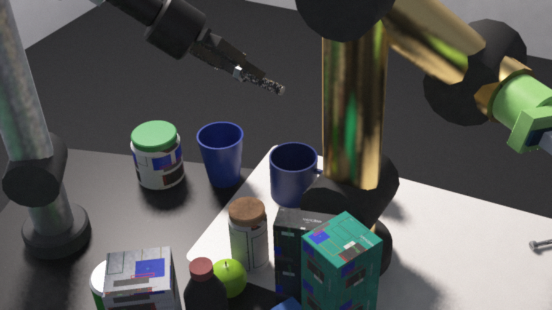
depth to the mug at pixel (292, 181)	109.3 centimeters
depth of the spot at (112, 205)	115.2 centimeters
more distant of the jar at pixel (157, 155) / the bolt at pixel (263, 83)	the jar
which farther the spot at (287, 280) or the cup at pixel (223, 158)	the cup at pixel (223, 158)
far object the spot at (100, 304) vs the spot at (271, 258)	the spot at (271, 258)
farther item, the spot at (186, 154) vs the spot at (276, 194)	the spot at (186, 154)
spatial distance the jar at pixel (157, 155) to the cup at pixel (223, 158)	11.7 centimeters
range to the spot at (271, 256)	104.2 centimeters
